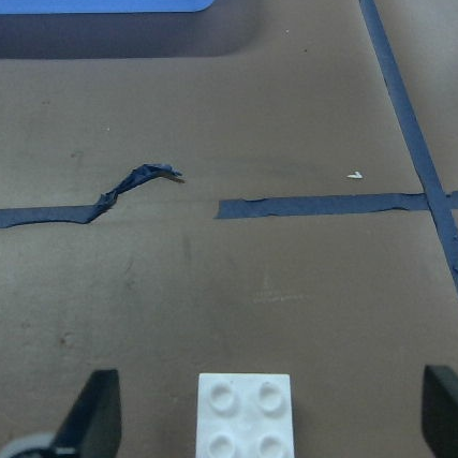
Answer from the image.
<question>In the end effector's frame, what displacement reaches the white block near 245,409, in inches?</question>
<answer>Left: 0.3 inches / down: 0.5 inches / forward: 0.1 inches.</answer>
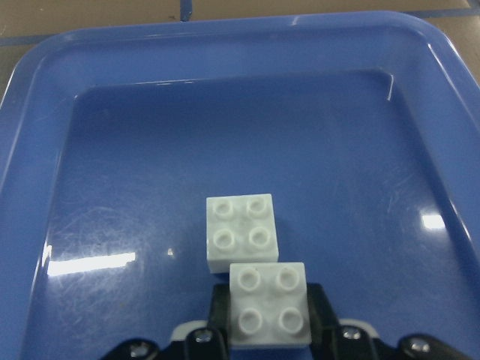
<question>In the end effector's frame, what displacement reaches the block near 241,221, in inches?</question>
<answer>Left: 0.5 inches / up: 1.5 inches / forward: 0.2 inches.</answer>
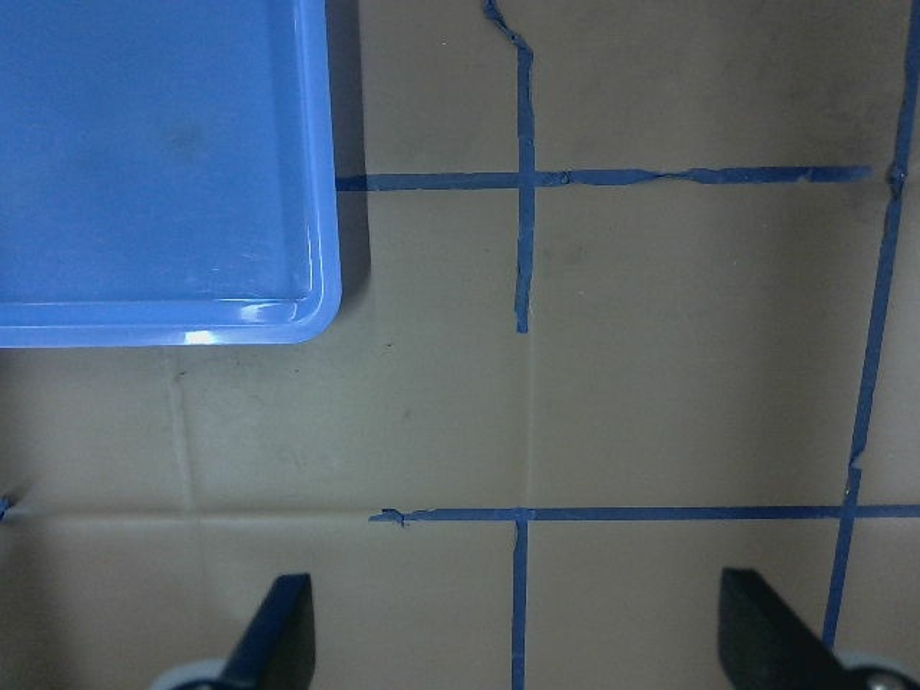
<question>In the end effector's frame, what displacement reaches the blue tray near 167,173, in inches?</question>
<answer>Left: 8.1 inches / up: 5.4 inches / forward: 11.4 inches.</answer>
